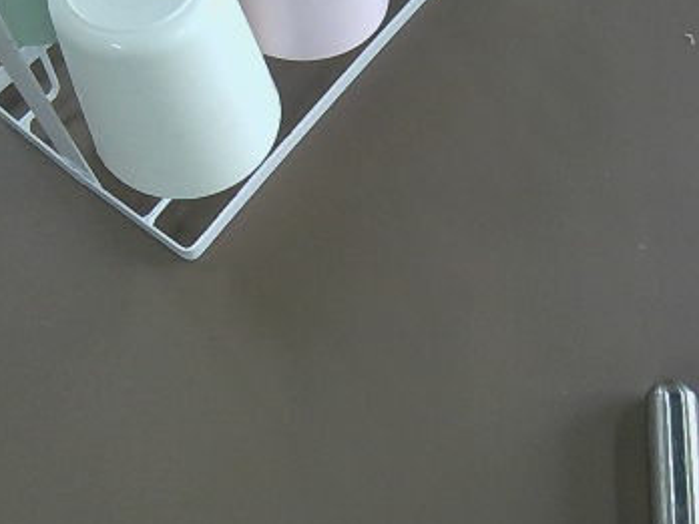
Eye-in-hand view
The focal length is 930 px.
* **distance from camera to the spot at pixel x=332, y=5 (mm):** 368
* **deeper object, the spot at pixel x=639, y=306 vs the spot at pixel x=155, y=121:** spot at pixel x=639, y=306
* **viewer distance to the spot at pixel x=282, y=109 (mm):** 474
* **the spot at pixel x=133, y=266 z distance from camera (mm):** 449
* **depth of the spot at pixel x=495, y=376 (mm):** 437
